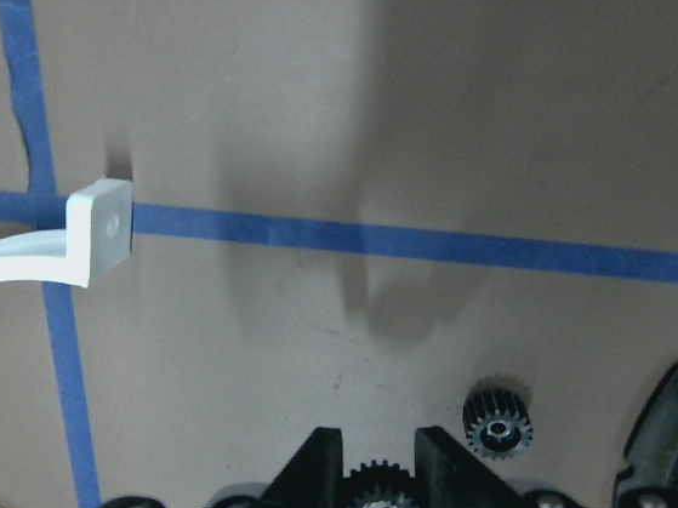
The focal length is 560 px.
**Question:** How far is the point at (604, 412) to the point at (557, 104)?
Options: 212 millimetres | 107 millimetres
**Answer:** 107 millimetres

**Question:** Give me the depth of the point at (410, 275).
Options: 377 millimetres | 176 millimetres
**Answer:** 176 millimetres

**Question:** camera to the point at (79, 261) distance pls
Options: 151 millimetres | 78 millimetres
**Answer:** 151 millimetres

